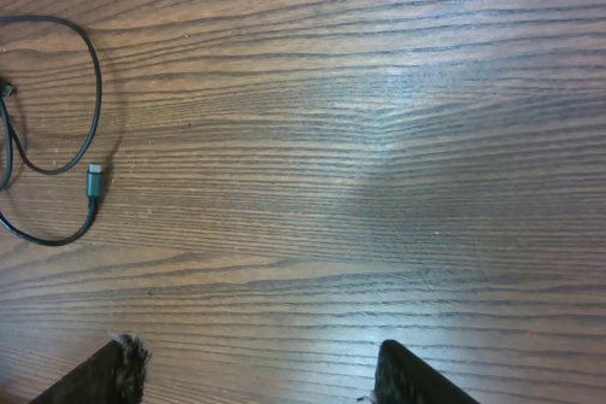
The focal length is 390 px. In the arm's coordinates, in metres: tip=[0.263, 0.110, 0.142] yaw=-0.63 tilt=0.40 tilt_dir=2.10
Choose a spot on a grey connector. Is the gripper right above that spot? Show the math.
Grey connector: pixel (95, 168)
Going straight down, the gripper lands at: (359, 210)
Error right in the picture ~ -0.198 m
Error up in the picture ~ 0.013 m
Picture right, in the arm's axes = (cos(yaw), sin(yaw)) = (cos(-0.63), sin(-0.63)) = (0.808, -0.589)
Picture up, in the arm's axes = (-sin(yaw), cos(yaw)) = (0.589, 0.808)
Move = error right * picture right + error up * picture up = -0.198 * (0.808, -0.589) + 0.013 * (0.589, 0.808) = (-0.152, 0.127) m
New position = tip + move = (0.263, 0.110) + (-0.152, 0.127) = (0.111, 0.237) m
Length of the move = sqrt((-0.152)**2 + 0.127**2) = 0.198 m
Lined up (within 0.02 m)? 0.198 >= 0.02, so no
